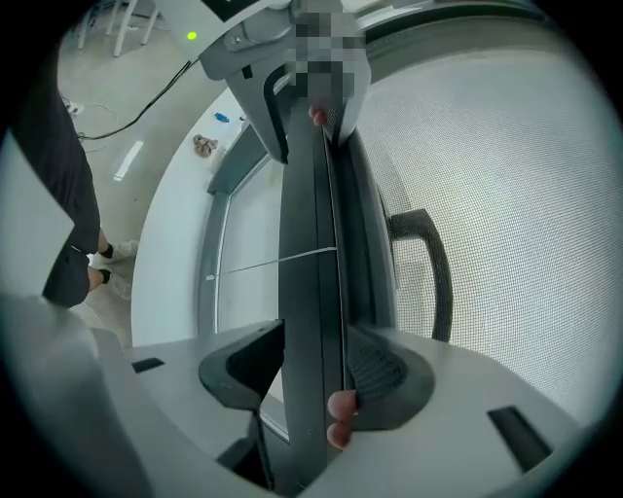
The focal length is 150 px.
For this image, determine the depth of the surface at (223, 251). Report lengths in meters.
About 0.574 m.
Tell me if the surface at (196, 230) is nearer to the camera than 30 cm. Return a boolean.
False
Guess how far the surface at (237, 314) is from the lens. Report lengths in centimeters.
About 45.1 cm.
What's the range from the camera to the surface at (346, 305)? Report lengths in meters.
About 0.113 m.
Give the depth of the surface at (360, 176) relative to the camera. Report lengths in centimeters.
About 12.4 cm.
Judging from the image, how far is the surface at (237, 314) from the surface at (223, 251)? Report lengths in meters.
About 0.280 m.
